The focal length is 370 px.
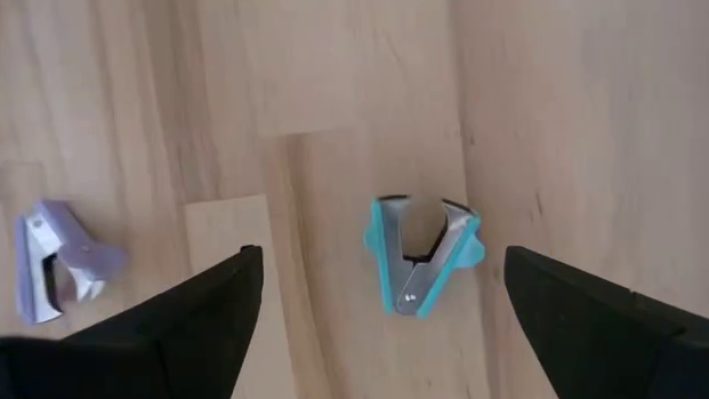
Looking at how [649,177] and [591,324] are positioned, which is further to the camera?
[649,177]

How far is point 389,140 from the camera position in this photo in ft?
0.555

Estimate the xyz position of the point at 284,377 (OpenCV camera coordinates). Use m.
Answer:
(-0.035, 0.088, 0.182)

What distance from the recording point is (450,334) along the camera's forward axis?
0.174 m

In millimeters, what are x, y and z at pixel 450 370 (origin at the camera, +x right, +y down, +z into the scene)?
(46, 82, 175)

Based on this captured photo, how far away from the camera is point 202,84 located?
17.4cm

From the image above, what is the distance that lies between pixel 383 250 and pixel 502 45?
0.343ft

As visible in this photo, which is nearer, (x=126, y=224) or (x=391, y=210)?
(x=391, y=210)

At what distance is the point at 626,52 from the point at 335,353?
18.9cm

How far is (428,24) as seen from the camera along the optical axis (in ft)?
0.538

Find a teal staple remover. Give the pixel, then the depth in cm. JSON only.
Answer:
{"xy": [413, 287], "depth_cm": 15.9}

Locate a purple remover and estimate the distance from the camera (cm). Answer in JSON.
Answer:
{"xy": [82, 255], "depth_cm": 16.9}

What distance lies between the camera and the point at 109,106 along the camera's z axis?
17.9 cm

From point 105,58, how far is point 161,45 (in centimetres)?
2.9

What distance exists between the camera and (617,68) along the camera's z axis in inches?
6.26

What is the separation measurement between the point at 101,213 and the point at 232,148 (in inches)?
2.99

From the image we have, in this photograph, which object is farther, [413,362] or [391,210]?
[413,362]

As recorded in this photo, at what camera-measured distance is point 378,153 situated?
0.170 m

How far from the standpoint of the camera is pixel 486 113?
16.5cm
